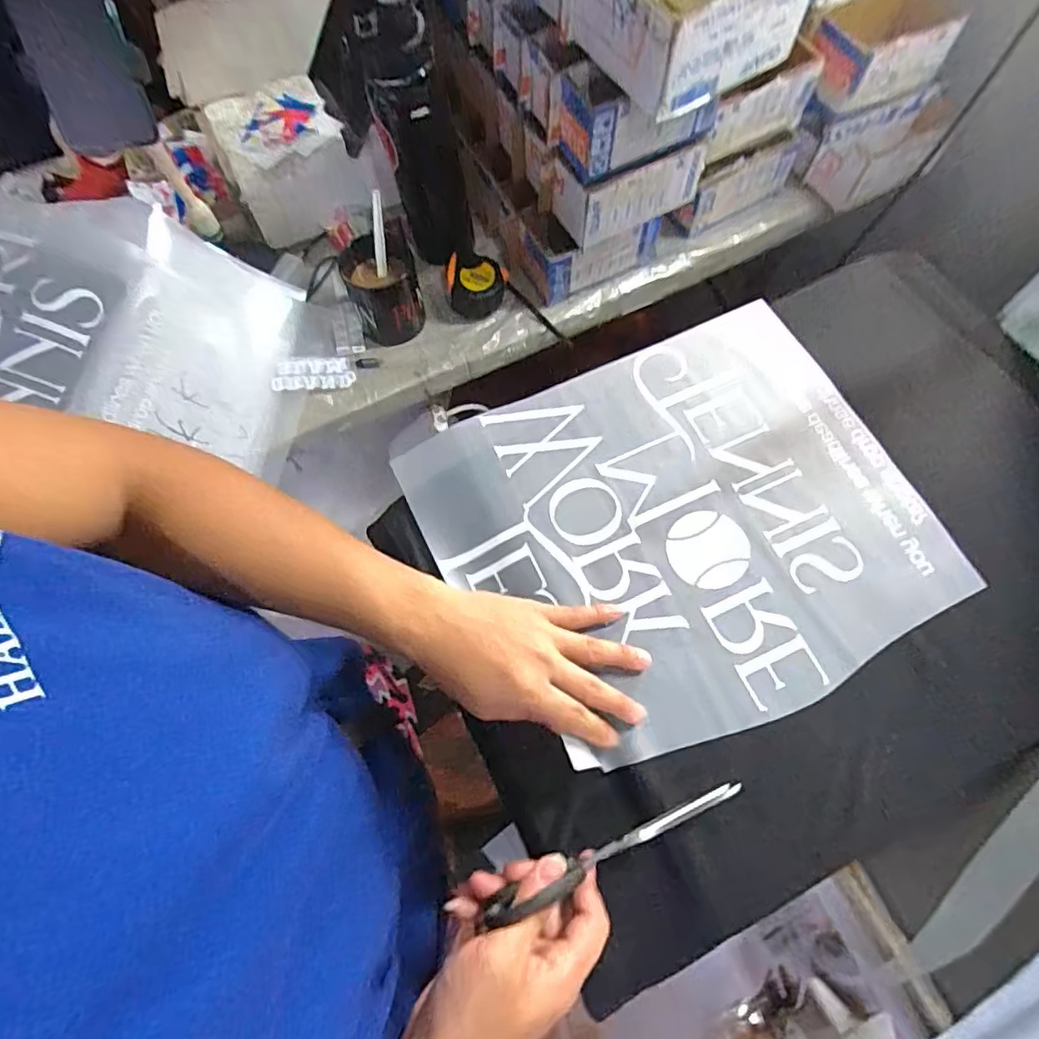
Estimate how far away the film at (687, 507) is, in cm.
48.8
